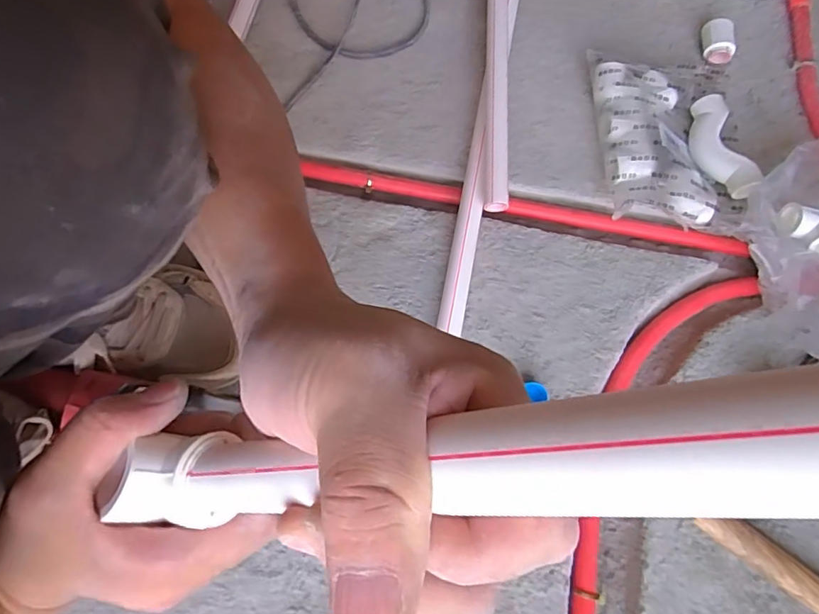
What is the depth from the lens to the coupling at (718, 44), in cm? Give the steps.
Edges: (719, 18), (719, 66)
Real span parallel to the image plane ≈ 6.1 cm
Apparent span = 66 − 18 = 48 px
Focal length ≈ 530 px
Depth = focal length × real span / apparent span = 530 × 6.1 / 48 = 67.4 cm
